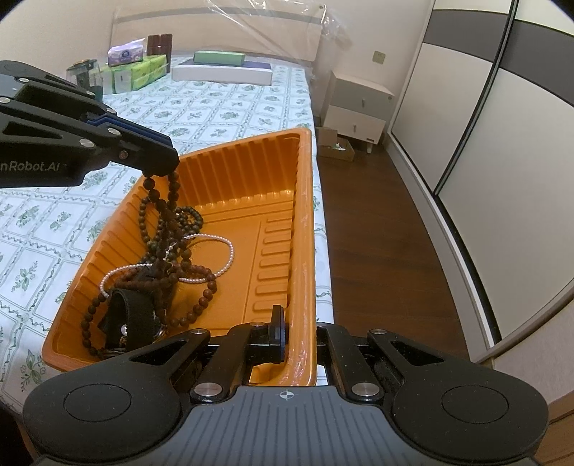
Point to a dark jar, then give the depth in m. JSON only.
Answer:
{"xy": [84, 77], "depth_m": 0.493}

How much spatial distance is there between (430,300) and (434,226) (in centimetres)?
42.7

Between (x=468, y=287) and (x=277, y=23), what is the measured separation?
6.098ft

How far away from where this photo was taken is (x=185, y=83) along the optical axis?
2.410 feet

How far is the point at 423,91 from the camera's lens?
1363mm

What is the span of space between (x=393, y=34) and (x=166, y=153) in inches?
81.62

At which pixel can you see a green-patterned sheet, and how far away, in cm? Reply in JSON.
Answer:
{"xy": [215, 104], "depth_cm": 61.5}

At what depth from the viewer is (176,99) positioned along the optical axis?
2.058 feet

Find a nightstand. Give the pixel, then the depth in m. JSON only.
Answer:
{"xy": [359, 108], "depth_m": 1.516}

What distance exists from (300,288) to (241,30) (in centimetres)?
194.2

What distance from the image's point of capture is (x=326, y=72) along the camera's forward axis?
5.199 feet

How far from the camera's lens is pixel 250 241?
9.13 inches

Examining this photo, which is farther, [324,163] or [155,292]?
[324,163]

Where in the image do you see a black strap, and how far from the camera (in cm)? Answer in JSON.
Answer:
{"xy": [133, 315], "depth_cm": 14.5}

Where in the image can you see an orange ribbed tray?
[294, 201]

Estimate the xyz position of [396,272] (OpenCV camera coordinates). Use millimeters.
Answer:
(450, 97, 1047)

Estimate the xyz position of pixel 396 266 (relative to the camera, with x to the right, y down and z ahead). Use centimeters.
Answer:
(45.8, 7.3, 106.8)

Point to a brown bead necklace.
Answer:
(163, 219)

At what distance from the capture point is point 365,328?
0.862 meters

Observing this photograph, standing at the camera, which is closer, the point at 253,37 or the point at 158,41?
the point at 158,41

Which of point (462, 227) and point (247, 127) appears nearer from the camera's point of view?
point (247, 127)

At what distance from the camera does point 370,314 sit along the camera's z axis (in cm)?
90.1

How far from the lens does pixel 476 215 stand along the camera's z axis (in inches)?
37.34
